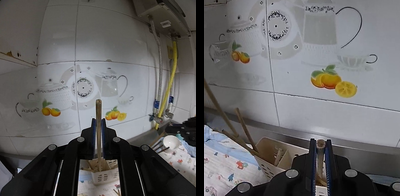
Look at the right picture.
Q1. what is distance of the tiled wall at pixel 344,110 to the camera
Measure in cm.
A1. Its depth is about 34 cm.

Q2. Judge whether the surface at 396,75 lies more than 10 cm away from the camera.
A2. Yes.

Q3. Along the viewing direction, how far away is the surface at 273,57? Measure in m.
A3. 0.34 m, roughly.

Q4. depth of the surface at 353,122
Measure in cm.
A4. Roughly 35 cm from the viewpoint.

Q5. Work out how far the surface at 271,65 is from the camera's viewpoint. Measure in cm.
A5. Looks like 35 cm.

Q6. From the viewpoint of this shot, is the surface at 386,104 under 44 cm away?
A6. Yes.

